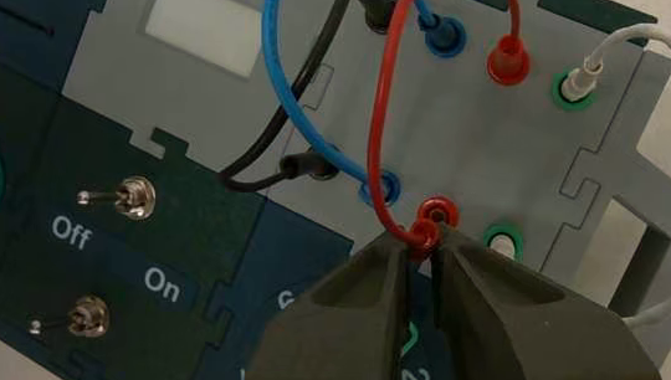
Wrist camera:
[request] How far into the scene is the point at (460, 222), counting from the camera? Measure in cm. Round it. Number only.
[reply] 18
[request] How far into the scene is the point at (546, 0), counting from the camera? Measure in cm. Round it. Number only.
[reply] 16
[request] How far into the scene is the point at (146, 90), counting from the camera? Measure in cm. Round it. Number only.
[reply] 21
